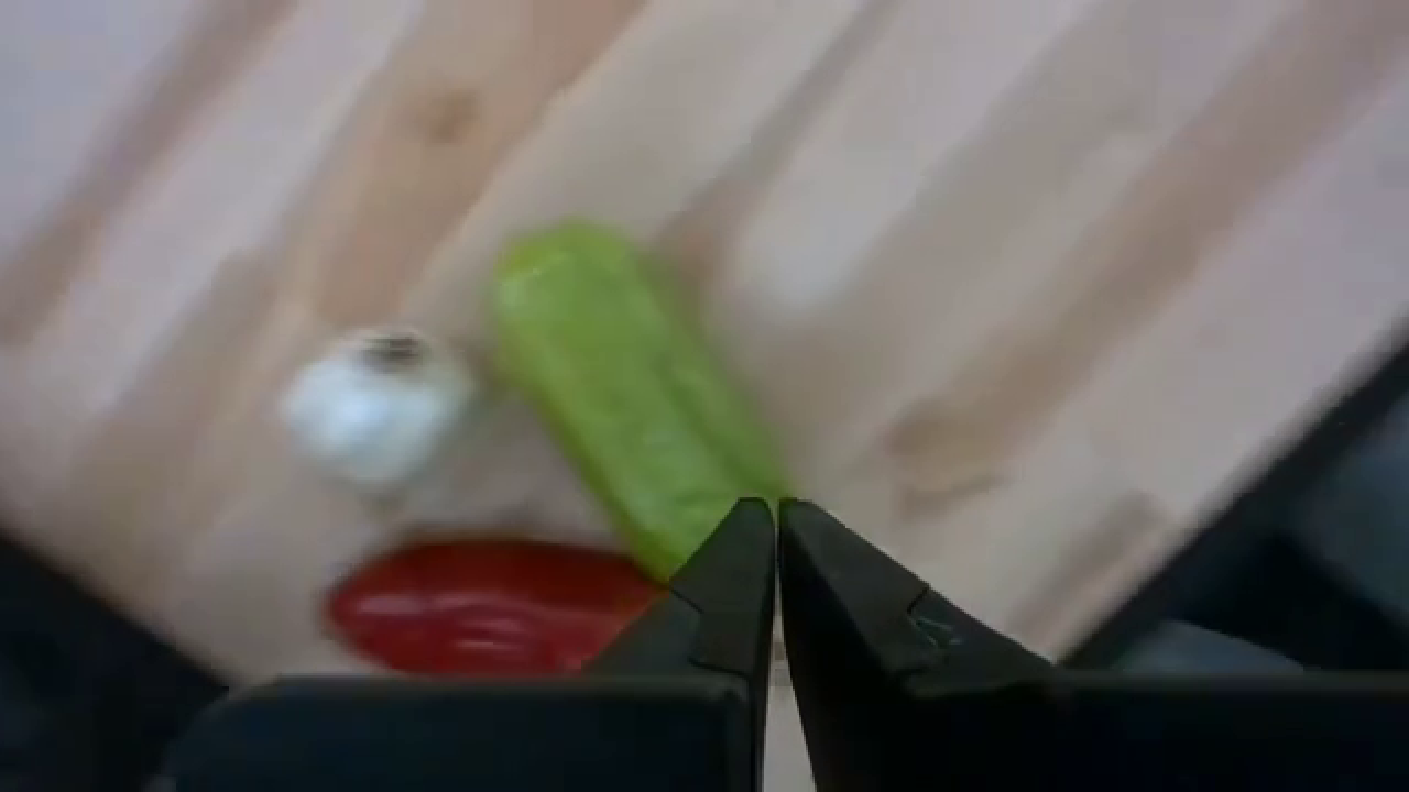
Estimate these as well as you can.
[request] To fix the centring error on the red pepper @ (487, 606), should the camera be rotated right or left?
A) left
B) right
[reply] A) left
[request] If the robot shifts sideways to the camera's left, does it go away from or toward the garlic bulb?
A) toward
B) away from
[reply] A) toward
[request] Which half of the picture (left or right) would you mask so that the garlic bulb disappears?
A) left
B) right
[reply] A) left
